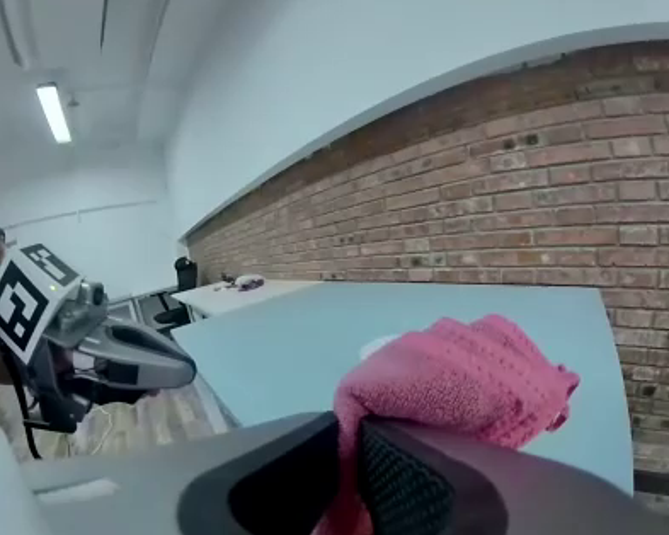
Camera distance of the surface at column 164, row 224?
3718 mm

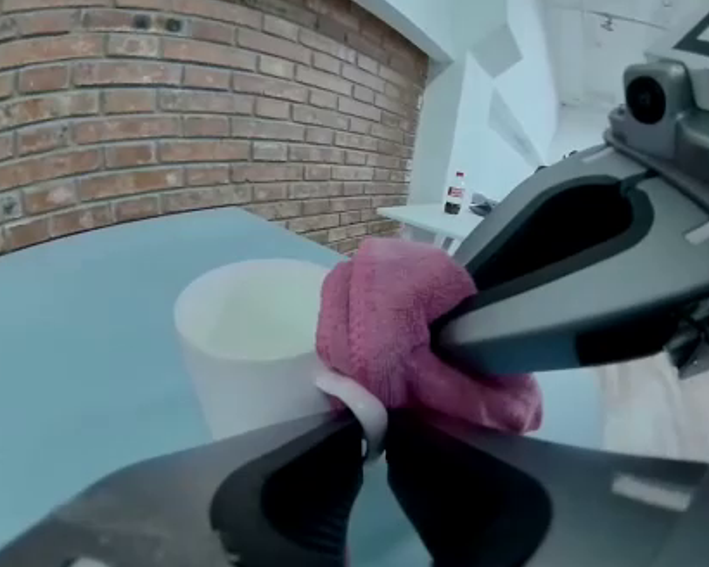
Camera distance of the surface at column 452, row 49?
822 mm

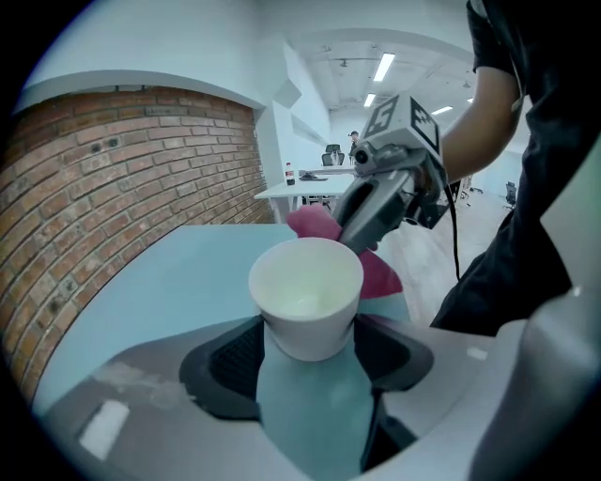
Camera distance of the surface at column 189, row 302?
183 mm

